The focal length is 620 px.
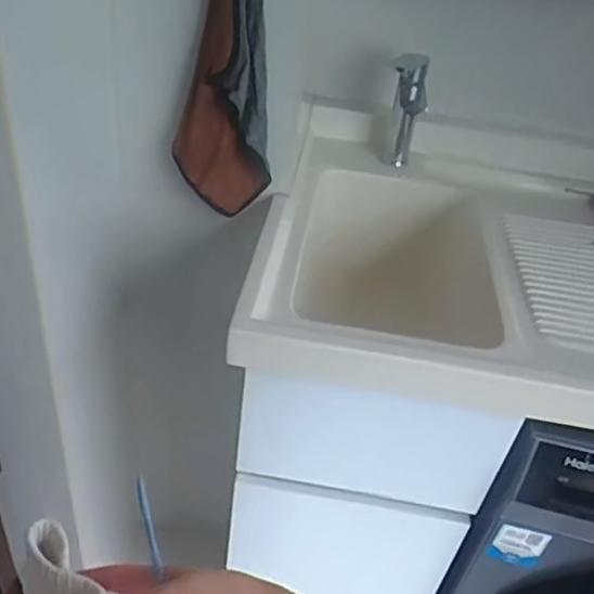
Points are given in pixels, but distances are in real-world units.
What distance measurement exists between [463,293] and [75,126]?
2.043ft

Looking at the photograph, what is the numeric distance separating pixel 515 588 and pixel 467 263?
0.493 meters

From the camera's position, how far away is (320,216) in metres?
1.057

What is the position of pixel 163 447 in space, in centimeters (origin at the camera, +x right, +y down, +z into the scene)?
(-27.9, 31.3, 129.8)

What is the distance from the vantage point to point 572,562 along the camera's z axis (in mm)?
863

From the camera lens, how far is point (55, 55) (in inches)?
32.56

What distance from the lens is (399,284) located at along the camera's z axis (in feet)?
3.430

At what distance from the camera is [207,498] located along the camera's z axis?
136.0cm

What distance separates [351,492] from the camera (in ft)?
2.807

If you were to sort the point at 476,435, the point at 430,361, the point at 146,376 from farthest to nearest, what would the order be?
the point at 146,376 > the point at 476,435 > the point at 430,361

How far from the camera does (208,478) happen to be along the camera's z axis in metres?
1.328

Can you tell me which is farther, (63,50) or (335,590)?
(335,590)

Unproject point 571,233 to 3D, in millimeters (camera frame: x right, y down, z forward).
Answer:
(447, -103, 1015)

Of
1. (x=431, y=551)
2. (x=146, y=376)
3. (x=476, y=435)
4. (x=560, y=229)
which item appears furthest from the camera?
(x=146, y=376)

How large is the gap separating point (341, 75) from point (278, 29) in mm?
385

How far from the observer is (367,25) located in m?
1.051

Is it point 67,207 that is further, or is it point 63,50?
point 67,207

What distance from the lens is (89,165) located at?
2.976 ft

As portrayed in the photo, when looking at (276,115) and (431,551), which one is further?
(431,551)

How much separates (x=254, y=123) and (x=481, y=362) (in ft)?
1.342

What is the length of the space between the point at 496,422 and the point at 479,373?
8.3 cm

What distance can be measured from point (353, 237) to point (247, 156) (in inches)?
11.33

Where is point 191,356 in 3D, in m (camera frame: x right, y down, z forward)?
(-0.199, 0.111, 1.171)
